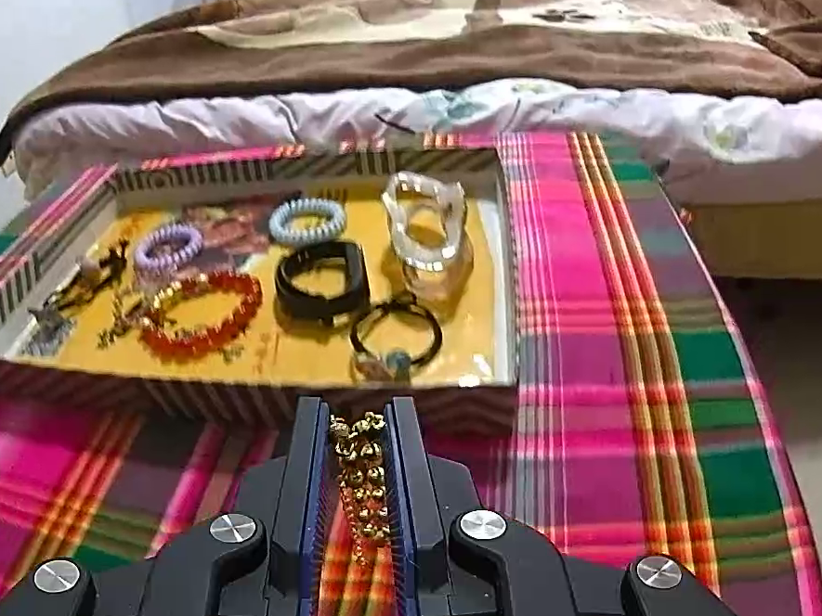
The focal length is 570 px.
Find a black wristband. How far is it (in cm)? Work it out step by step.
Pixel: (305, 305)
Endpoints: (277, 291), (367, 276)
Size in the image = √((367 − 277)² + (291 − 276)²) = 91 px
Physical size ≈ 5.2 cm
Distance = focal length × physical size / size in the image = 570 × 5.2 / 91 = 32.6 cm
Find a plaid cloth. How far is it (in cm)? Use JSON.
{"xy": [645, 439], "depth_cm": 22.4}
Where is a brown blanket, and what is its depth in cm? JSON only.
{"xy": [702, 20], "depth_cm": 105.8}
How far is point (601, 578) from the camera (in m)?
0.066
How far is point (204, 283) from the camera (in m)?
0.353
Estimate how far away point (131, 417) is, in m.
0.281
